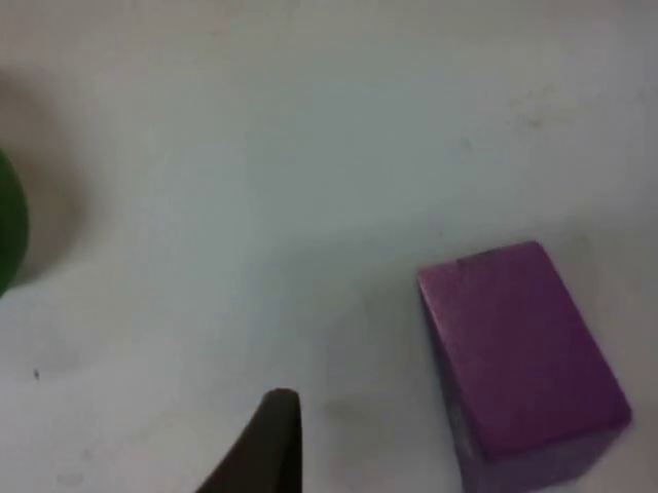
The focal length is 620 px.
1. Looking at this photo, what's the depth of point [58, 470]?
Looks like 5.6 inches.
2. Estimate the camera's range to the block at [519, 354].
Roughly 5.0 inches from the viewpoint.
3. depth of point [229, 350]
Its depth is about 5.6 inches.
